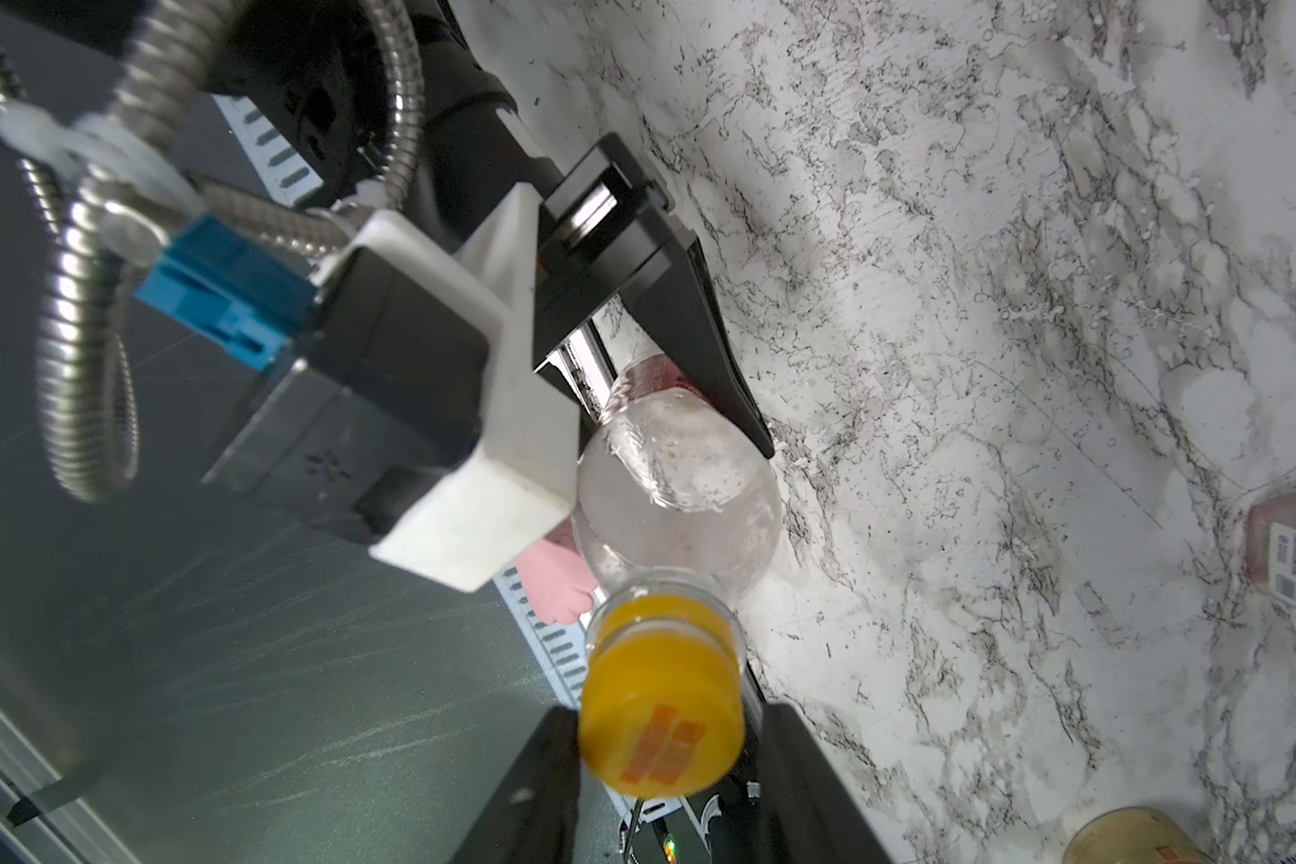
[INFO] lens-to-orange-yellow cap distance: 3.1 inches
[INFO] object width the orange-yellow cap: 1.0 inches
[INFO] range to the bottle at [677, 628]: 3.4 inches
